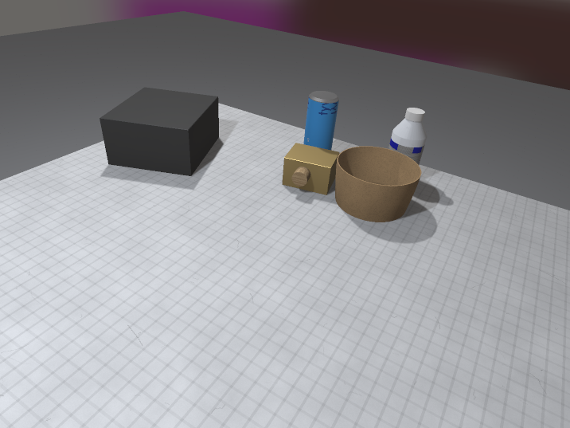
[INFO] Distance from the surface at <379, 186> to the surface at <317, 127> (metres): 0.184 m
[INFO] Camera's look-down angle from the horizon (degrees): 35 degrees
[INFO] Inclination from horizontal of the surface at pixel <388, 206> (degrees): 83 degrees
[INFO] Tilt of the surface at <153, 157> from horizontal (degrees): 90 degrees
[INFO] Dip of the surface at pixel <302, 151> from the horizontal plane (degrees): 0 degrees
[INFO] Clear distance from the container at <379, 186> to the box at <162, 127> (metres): 0.244 m
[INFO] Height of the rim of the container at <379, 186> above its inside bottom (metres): 0.063 m
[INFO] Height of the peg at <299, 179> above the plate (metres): 0.021 m
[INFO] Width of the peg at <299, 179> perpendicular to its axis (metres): 0.026 m
